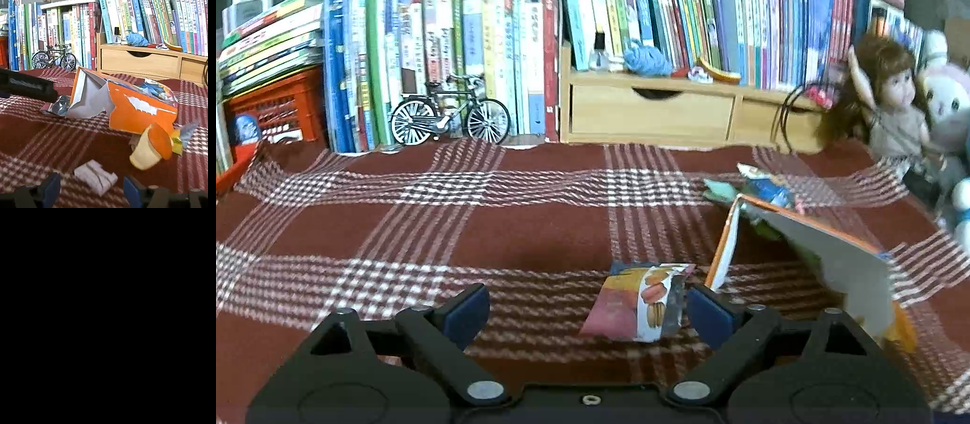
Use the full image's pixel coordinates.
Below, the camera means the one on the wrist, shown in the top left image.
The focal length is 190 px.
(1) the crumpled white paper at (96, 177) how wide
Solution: 0.9 inches
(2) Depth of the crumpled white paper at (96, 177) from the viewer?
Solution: 7.6 inches
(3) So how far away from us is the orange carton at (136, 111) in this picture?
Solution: 8.7 inches
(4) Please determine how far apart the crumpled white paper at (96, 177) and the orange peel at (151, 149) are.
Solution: 2.9 inches
